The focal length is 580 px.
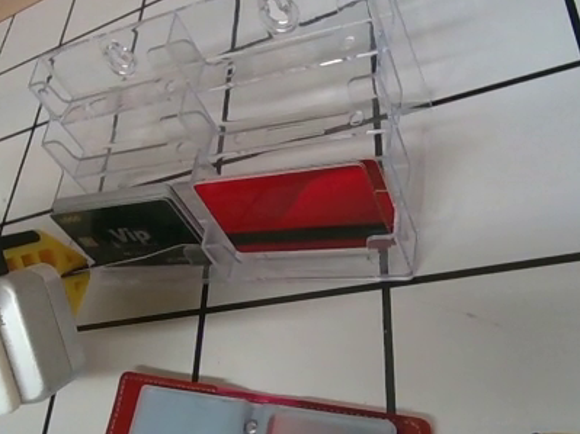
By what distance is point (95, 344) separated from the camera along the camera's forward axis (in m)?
0.326

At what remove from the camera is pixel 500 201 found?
26.8 centimetres

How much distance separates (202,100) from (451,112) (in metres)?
0.172

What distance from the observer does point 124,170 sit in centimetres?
39.7

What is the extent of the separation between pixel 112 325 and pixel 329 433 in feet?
0.502

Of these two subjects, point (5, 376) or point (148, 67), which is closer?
point (5, 376)

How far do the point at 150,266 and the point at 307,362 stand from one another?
123 millimetres

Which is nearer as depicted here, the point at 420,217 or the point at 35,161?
the point at 420,217

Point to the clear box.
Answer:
[330, 63]

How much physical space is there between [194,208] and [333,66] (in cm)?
13.6

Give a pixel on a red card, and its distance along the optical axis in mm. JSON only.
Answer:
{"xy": [301, 205], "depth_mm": 265}

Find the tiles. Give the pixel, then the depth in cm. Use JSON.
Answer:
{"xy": [490, 324], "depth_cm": 24.1}

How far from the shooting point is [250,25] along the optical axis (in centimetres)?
41.9

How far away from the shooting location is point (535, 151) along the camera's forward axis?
0.274 meters

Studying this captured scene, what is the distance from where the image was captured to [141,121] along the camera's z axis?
16.46 inches

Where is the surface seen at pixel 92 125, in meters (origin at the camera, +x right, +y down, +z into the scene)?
(-0.156, -0.072, 0.443)

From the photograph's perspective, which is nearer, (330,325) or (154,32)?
(330,325)

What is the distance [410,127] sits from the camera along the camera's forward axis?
1.021 feet

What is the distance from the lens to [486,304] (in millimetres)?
246

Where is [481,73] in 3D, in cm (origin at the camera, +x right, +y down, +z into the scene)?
(9.7, -7.3, 31.0)
